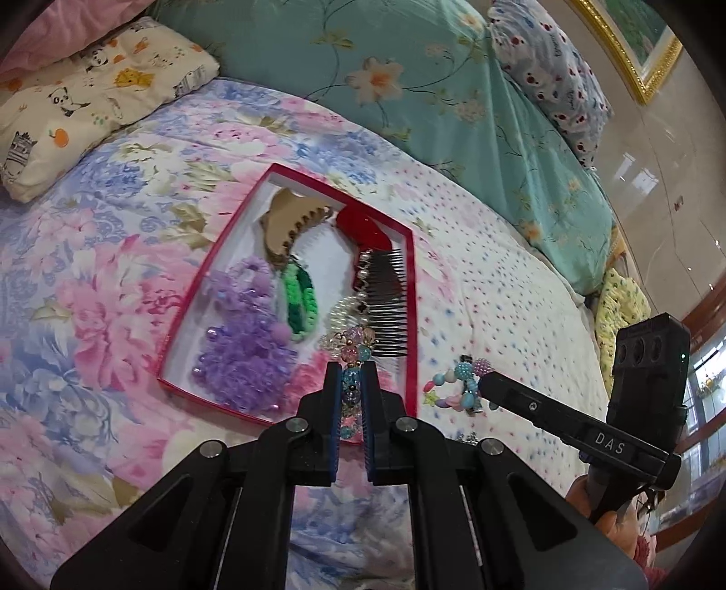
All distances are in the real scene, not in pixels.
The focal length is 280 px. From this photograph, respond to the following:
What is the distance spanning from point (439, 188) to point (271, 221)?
41.6 centimetres

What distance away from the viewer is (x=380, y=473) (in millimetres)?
65

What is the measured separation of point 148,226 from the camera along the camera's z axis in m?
0.213

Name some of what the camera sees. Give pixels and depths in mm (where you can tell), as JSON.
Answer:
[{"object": "pastel crystal-bead bracelet", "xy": [352, 345]}, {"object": "red-rimmed box", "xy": [411, 290], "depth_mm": 319}, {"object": "teal floral pillow", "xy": [409, 81], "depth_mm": 398}]

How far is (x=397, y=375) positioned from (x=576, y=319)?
79.4cm

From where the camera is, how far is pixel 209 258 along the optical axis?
0.695 ft

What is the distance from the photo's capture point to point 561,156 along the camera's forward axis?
0.521 metres

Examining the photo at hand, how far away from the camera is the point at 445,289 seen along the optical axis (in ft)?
1.313

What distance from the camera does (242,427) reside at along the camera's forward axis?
0.180 m

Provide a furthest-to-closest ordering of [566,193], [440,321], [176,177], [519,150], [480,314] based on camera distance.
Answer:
[566,193], [519,150], [480,314], [440,321], [176,177]

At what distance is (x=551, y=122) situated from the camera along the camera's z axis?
0.468 m

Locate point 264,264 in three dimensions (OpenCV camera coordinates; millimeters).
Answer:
(-79, -30, 254)

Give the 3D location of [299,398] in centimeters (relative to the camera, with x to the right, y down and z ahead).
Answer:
(-3.5, 7.1, 18.7)

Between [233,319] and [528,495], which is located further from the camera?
[233,319]

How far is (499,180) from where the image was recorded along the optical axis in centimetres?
55.6

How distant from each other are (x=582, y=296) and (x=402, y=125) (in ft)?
3.147

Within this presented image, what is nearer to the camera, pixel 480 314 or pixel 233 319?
pixel 233 319

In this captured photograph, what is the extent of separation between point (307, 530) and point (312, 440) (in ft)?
0.551
